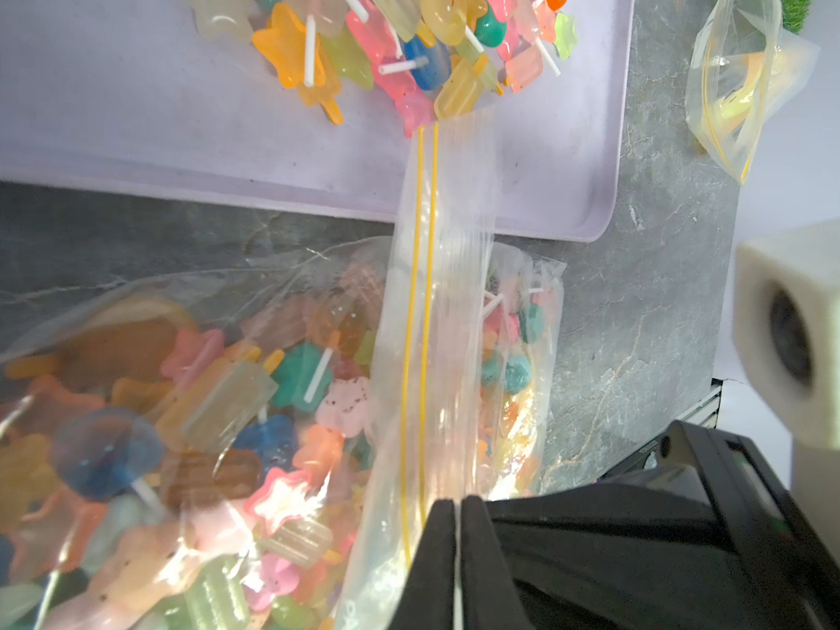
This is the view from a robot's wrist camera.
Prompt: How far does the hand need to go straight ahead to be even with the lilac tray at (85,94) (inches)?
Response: About 1.8 inches, forward only.

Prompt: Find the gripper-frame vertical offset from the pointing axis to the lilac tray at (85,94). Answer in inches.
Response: You'd move 3.7 inches up.

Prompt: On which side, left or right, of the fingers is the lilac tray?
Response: My answer: left.

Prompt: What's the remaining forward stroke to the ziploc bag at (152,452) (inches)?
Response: That'd be 0.3 inches.

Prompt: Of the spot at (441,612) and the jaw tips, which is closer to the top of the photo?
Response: The jaw tips are closer to the top edge than the spot at (441,612).

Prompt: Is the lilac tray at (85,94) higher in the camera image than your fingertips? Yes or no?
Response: Yes.

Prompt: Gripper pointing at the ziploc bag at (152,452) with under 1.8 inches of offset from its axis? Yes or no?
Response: no

